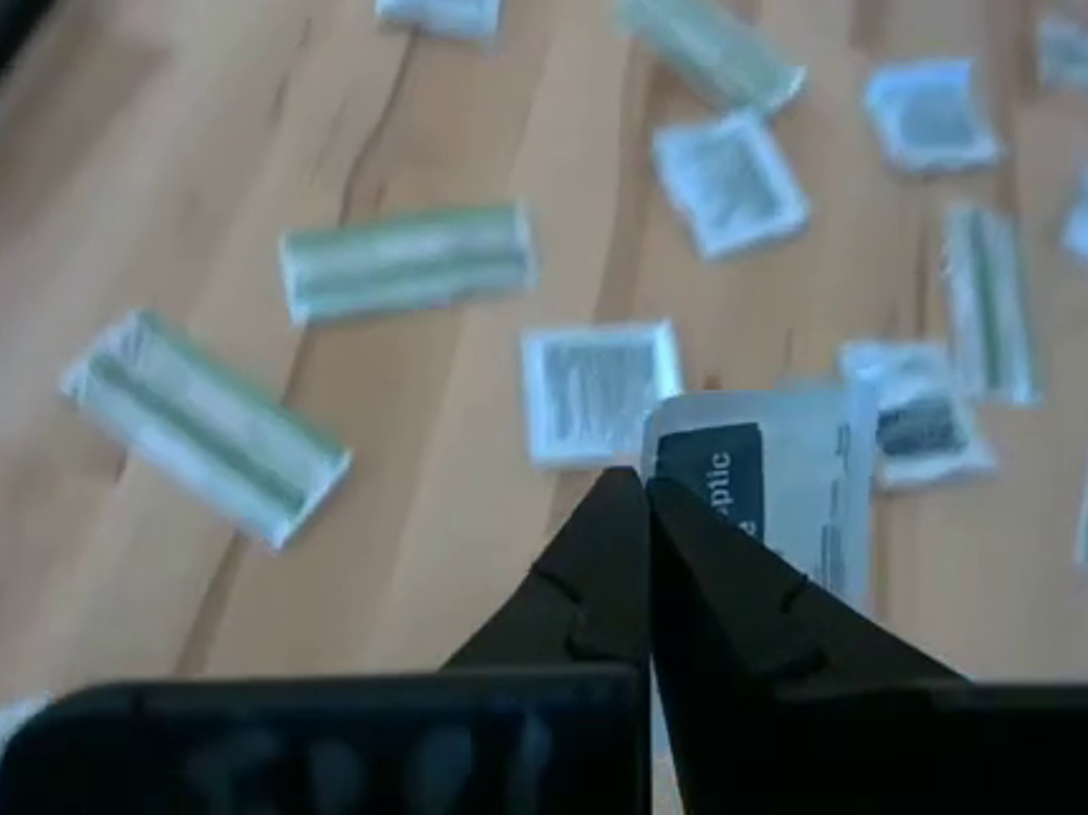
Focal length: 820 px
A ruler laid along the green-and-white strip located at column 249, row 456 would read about 9 centimetres.
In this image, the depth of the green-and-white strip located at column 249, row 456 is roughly 26 centimetres.
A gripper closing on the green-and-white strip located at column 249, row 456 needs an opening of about 4 centimetres.
